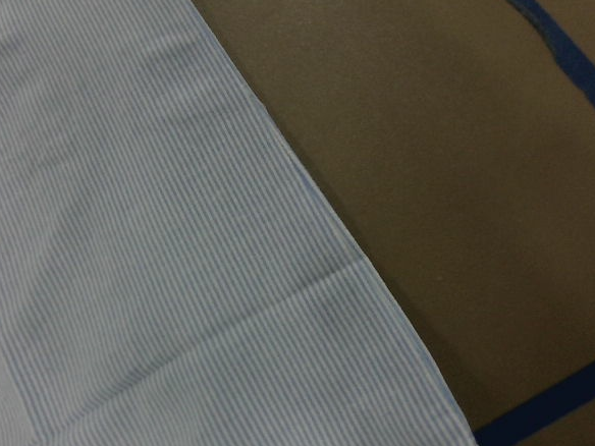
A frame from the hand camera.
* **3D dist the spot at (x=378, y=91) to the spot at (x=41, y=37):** 17.0 centimeters
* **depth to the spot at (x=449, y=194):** 17.8 centimeters
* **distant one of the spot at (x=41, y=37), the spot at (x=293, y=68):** the spot at (x=41, y=37)
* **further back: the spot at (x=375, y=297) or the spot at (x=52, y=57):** the spot at (x=52, y=57)
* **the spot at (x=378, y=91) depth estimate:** 19.1 centimeters
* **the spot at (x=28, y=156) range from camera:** 22.2 centimeters
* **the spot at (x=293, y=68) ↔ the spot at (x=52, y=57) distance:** 12.2 centimeters
